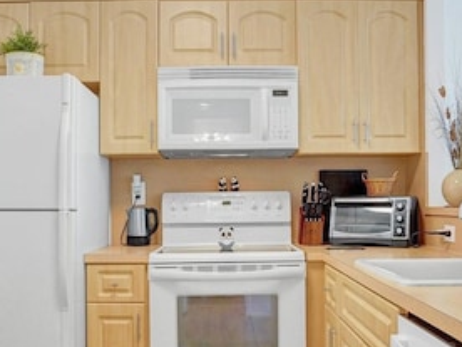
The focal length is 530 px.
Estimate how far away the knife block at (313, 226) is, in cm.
297.7
